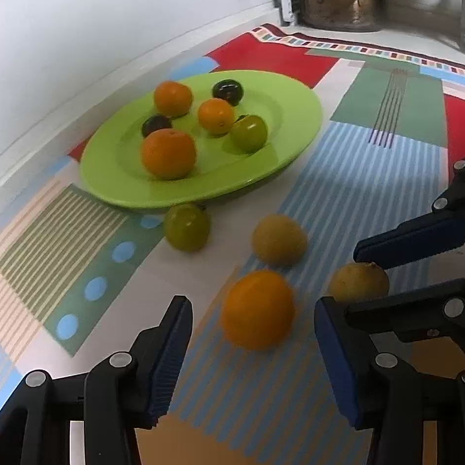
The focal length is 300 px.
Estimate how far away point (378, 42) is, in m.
0.43
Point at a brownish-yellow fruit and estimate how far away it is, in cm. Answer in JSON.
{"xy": [358, 282], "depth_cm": 12.2}
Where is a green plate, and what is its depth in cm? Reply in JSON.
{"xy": [296, 123], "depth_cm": 23.3}
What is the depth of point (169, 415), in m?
0.12
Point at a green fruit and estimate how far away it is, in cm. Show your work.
Location: (185, 227)
Opposite edges: (186, 203), (186, 253)
Apparent size = 253 - 203 = 50 px
Real size: about 2.9 cm
Distance from the camera = focal length * real size / apparent size = 300 * 2.9 / 50 = 17.4 cm
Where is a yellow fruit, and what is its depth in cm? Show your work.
Location: (279, 239)
Opposite edges: (255, 227), (303, 256)
Apparent size = sqrt((303 - 255)^2 + (256 - 227)^2) = 56 px
Real size: about 2.9 cm
Distance from the camera = focal length * real size / apparent size = 300 * 2.9 / 56 = 15.5 cm
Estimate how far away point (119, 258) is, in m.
0.18
